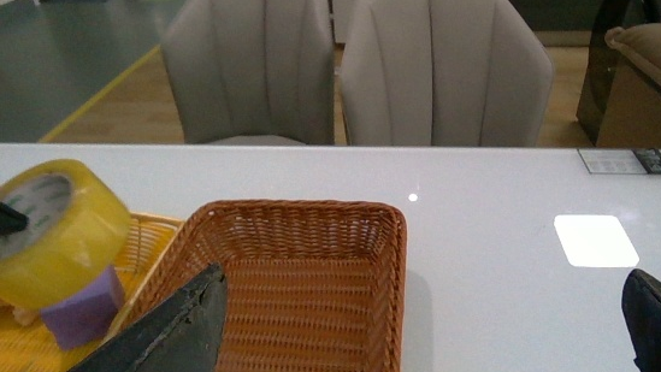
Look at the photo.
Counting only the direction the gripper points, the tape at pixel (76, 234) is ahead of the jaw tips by 0.159 m.
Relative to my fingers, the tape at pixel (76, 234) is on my left.
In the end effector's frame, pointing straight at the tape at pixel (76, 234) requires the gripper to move down.
